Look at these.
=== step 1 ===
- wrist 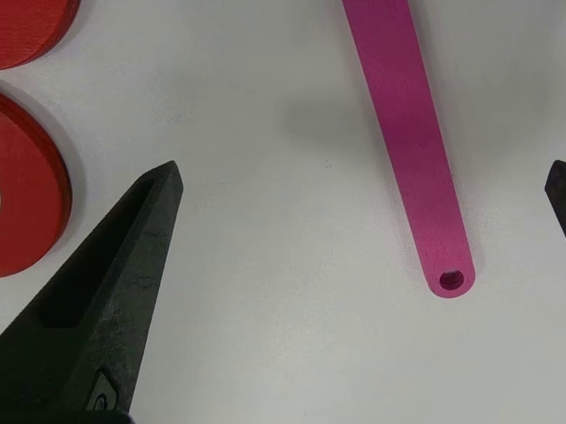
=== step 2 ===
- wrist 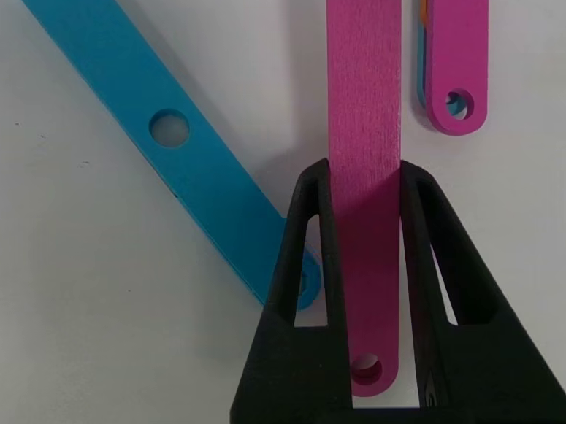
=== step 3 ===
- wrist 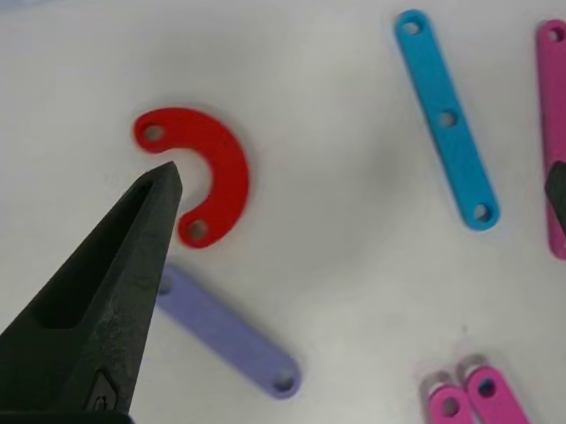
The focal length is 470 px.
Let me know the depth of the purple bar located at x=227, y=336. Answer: 222 mm
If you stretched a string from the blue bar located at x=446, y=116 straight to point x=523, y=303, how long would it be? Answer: 103 mm
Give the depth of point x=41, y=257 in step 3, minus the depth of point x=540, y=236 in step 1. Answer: 66 mm
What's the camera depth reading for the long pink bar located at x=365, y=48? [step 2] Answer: 107 mm
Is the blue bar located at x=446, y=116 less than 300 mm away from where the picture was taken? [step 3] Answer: yes
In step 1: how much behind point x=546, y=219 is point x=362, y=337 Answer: 30 mm
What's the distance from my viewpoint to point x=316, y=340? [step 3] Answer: 228 mm
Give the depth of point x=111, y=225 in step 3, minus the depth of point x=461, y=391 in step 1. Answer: -101 mm
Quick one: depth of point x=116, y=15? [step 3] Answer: 240 mm
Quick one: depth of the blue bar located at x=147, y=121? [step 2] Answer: 124 mm
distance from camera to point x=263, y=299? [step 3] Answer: 230 mm
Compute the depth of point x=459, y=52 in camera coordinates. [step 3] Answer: 238 mm
